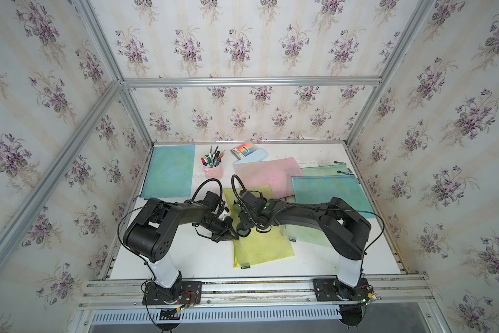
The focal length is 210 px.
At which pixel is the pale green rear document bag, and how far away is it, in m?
(336, 170), 1.106 m
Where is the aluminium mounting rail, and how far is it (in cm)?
(115, 294), 75.7 cm
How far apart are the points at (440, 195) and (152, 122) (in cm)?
131.8
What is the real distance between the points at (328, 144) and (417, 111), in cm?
48.6
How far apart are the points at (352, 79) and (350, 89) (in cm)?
6.8
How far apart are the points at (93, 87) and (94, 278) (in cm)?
73.7
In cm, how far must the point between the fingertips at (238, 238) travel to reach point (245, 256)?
7.3
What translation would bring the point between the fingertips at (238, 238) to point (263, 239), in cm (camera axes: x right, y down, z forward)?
10.2, 0.4, 0.1
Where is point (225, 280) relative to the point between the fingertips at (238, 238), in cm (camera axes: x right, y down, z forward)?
-4.7, 12.7, -8.3
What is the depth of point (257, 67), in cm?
95.6
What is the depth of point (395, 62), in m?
0.889
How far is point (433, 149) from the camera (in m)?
0.759
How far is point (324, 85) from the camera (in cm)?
102.8
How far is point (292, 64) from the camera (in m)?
0.954
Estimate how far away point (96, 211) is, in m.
0.827
